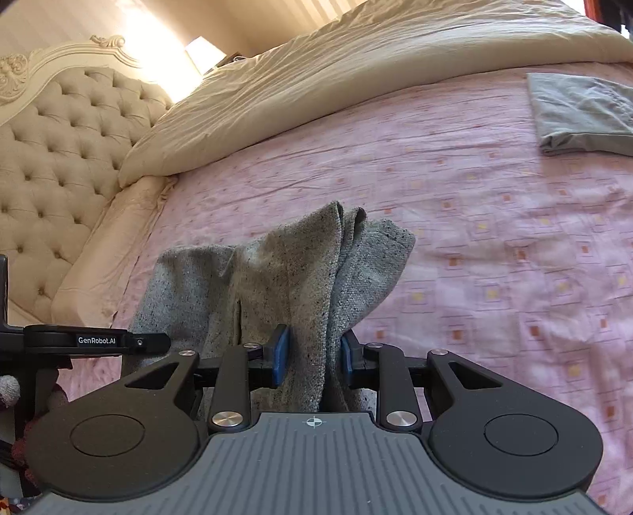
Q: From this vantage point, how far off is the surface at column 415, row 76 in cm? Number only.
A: 52.6
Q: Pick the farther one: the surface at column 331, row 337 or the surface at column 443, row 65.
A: surface at column 443, row 65
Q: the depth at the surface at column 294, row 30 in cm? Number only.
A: 175.7
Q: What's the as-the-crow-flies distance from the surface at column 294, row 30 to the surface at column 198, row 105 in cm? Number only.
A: 142.1
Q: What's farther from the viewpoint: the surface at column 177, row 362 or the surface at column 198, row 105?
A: surface at column 198, row 105
